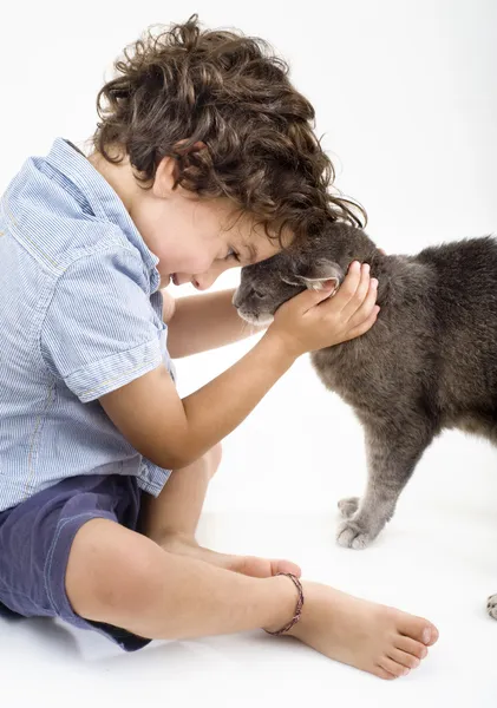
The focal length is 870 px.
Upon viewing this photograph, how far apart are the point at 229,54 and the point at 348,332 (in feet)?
1.67

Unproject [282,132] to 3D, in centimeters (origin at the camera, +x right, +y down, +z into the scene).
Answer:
(5, -35, 138)

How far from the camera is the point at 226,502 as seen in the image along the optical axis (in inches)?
69.9

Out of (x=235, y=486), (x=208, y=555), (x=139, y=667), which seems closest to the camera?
(x=139, y=667)

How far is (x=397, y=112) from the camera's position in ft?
7.86

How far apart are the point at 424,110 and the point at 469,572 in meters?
1.38

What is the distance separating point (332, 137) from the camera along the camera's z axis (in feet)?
7.75

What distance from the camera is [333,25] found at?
93.0 inches

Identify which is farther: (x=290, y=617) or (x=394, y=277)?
(x=394, y=277)

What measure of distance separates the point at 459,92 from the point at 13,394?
1.62 meters

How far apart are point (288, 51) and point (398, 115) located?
35 cm

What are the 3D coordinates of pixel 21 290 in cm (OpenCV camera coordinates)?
(-32, -9, 125)

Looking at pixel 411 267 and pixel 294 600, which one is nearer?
pixel 294 600

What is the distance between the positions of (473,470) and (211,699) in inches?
39.0

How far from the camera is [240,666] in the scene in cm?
119

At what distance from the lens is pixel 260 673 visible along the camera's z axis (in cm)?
118

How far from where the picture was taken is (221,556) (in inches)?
55.9

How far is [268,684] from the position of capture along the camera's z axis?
1.15 m

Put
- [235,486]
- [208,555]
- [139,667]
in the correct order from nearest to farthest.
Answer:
1. [139,667]
2. [208,555]
3. [235,486]

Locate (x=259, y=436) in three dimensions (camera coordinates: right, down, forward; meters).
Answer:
(0.03, 0.19, 2.08)

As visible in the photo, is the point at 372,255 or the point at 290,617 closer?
the point at 290,617

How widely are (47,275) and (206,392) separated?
0.32 m

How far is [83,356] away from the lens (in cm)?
122
